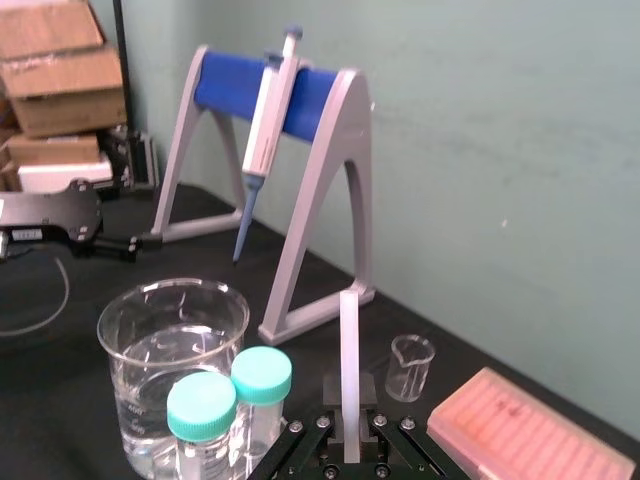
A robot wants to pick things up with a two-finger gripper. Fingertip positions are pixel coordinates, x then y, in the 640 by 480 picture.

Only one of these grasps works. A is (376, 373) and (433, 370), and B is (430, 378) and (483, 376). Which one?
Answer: A

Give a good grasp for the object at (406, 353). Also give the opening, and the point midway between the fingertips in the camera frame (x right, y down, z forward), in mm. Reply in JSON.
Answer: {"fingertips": [[376, 362], [438, 383]], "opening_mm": 60, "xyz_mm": [79, 121, 376]}

